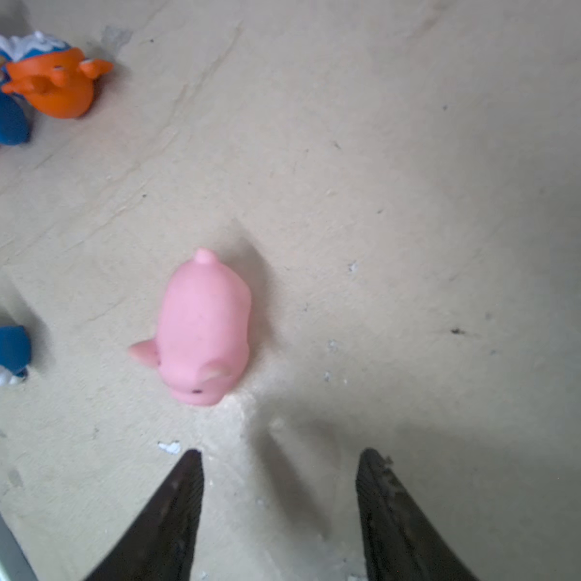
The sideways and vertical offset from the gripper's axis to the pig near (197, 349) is 1.0 in left and 1.0 in up.
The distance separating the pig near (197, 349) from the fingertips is 1.6 in.
